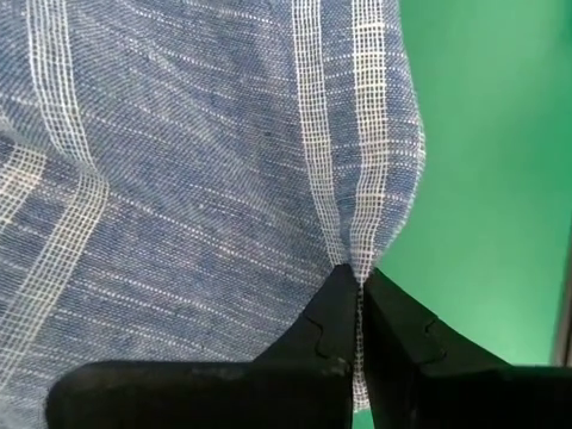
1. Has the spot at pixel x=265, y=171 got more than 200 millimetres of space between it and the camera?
no
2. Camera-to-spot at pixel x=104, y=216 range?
120 millimetres
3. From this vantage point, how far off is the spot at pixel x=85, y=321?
118 millimetres
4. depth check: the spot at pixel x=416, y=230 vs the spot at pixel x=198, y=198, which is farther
the spot at pixel x=416, y=230
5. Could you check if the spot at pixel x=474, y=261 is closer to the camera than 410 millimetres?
yes
